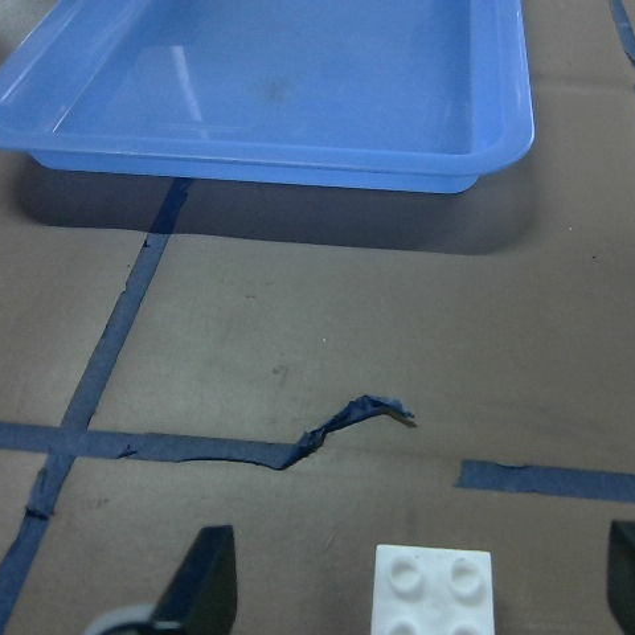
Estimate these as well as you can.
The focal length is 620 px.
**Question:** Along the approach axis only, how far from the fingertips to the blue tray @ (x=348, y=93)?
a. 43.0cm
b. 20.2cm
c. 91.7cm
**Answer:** b

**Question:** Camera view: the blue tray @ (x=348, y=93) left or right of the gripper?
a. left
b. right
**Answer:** a

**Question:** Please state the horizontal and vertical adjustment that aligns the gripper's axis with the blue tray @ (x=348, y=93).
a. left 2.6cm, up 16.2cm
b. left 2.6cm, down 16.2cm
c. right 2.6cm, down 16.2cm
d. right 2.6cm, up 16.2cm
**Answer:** a

